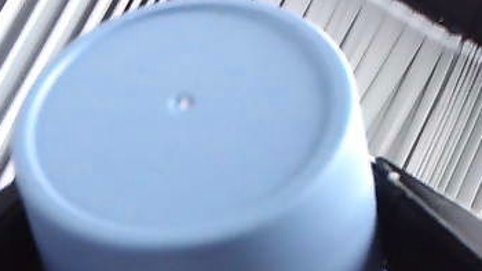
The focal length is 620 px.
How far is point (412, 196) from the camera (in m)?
0.110
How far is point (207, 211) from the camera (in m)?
0.086
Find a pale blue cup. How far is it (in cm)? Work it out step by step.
Location: (196, 176)
Edges: (32, 229), (371, 179)
Size in the image = sqrt((371 - 32)**2 + (229 - 179)**2) = 343 px
Physical size ~ 5.3 cm
Distance from the camera = focal length * physical size / size in the image = 620 * 5.3 / 343 = 9.6 cm
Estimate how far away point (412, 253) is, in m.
0.109
